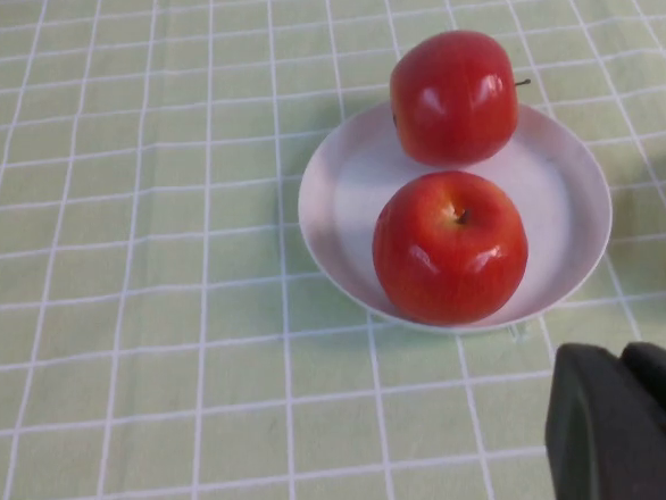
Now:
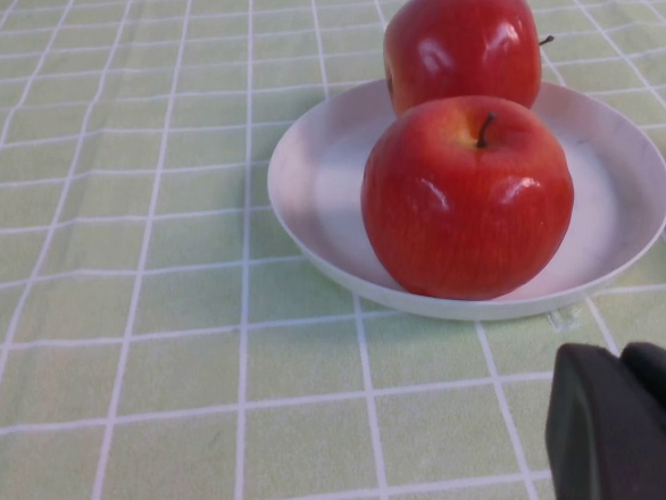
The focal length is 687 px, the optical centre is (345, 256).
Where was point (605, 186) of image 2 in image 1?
[564, 207]
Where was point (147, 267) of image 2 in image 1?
[209, 281]
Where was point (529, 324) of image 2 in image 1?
[494, 335]
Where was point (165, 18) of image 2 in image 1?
[192, 6]
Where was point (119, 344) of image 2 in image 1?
[197, 350]
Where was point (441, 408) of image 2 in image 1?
[428, 403]
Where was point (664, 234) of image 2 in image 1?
[604, 256]
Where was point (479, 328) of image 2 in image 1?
[457, 339]
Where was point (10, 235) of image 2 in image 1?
[99, 251]
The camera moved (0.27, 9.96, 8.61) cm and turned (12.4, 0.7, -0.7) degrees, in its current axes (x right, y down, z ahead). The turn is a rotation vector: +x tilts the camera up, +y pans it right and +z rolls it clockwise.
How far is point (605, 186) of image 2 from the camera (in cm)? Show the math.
In image 1: (564, 207)
Lens distortion: small
With the camera's turn undone = (564, 207) rotated by (-12.4, -0.7, 0.7) degrees = (556, 359)
Shift in y = 359 - 186 = 173 px
Pixels from centre = 359 - 256 = 103 px
Depth = (focal length · move down - pixels from centre · move ahead) / shift = (687 · 9.96 - 103 · 8.61) / 173 = (6842.52 - 886.83) / 173 = 5955.69 / 173 = 34.4 cm
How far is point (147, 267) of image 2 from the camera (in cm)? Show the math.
In image 1: (209, 281)
Lens distortion: small
With the camera's turn undone = (209, 281) rotated by (-12.4, -0.7, 0.7) degrees = (194, 432)
Shift in y = 432 - 267 = 165 px
Pixels from centre = 432 - 256 = 176 px
Depth = (focal length · move down - pixels from centre · move ahead) / shift = (687 · 9.96 - 176 · 8.61) / 165 = (6842.52 - 1515.36) / 165 = 5327.16 / 165 = 32.3 cm
